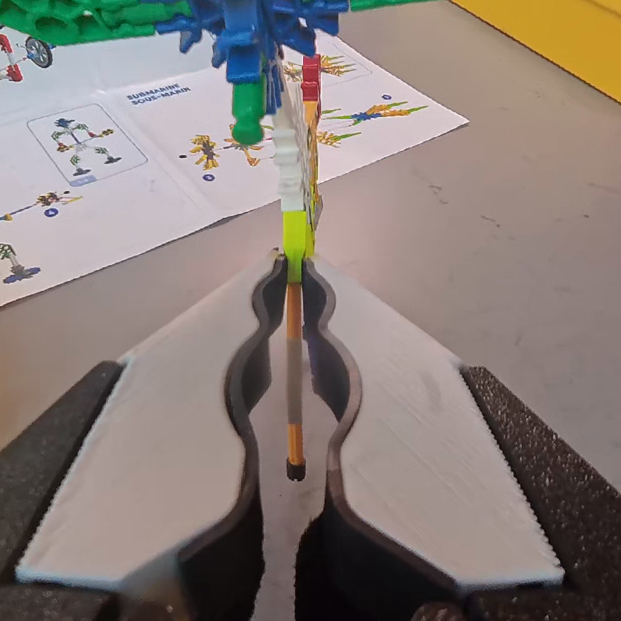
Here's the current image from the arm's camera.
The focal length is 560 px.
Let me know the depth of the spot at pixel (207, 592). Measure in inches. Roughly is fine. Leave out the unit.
3

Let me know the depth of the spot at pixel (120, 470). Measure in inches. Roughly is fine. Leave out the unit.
3

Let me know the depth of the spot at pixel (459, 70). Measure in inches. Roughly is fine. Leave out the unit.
17

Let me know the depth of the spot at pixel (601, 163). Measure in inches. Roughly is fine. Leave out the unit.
14

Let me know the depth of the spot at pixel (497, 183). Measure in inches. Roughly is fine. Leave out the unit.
13

